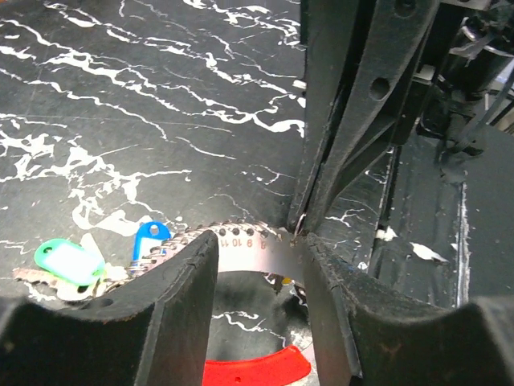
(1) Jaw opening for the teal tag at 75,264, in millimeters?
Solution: About 22 millimeters.
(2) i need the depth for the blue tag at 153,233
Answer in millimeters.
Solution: About 240 millimeters.
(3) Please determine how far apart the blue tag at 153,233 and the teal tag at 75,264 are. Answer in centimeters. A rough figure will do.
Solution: About 5 centimeters.
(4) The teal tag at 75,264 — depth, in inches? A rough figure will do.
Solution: About 9 inches.
